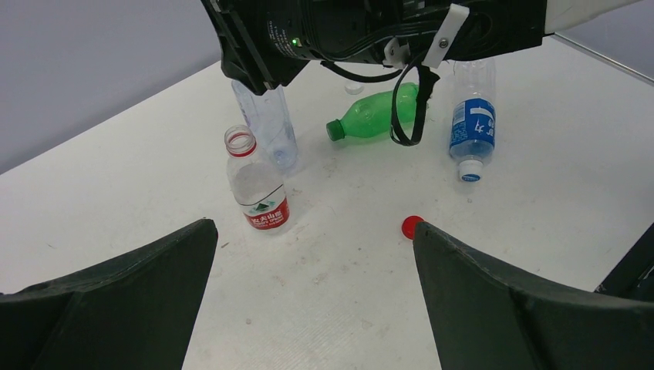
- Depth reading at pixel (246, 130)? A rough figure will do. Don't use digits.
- thirty-five centimetres
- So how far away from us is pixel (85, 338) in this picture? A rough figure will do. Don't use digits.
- seven centimetres
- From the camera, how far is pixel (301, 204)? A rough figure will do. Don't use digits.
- forty-nine centimetres
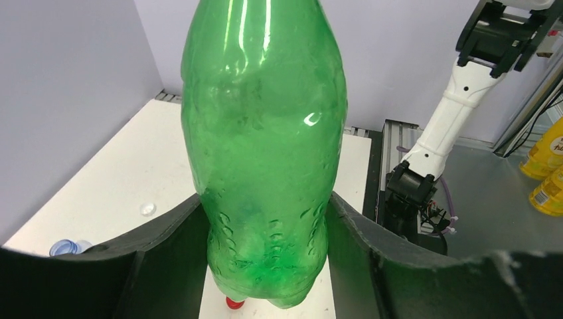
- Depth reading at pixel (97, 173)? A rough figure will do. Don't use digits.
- seventy-one centimetres
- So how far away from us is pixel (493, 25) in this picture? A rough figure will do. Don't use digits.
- thirty-eight centimetres
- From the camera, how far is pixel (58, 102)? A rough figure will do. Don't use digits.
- sixty-four centimetres
